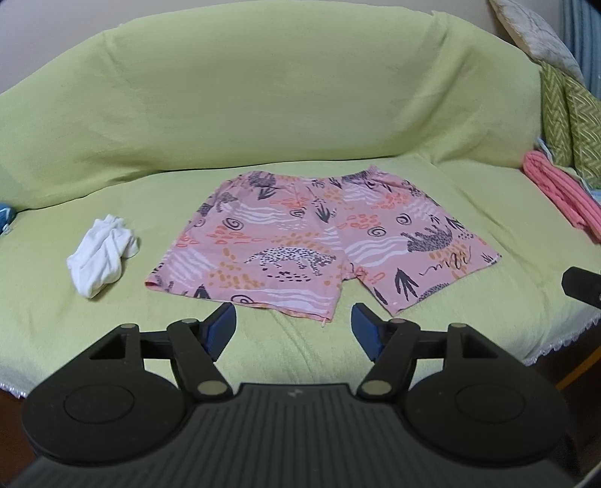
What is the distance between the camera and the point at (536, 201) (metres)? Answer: About 0.594 metres from the camera.
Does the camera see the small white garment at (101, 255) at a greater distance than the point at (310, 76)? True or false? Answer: false
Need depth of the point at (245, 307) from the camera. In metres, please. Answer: 0.363 metres.
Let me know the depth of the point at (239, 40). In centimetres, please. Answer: It's about 50.8 centimetres away.
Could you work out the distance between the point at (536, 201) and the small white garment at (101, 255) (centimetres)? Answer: Approximately 105.6 centimetres.
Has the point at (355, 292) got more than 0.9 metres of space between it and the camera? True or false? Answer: false
